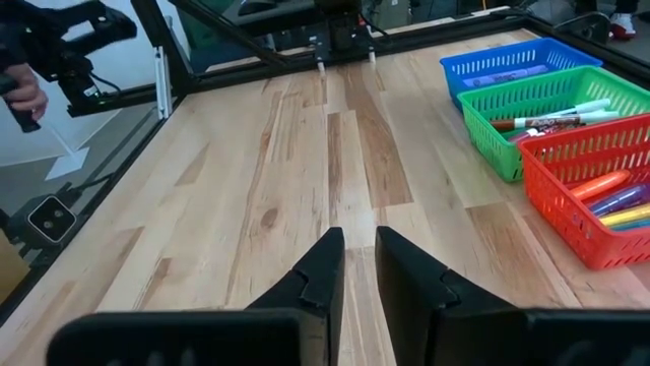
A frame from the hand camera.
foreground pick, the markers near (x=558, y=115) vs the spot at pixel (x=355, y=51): The markers near (x=558, y=115).
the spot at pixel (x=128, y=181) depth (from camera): 18.7 in.
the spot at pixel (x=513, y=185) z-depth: 13.0 in.
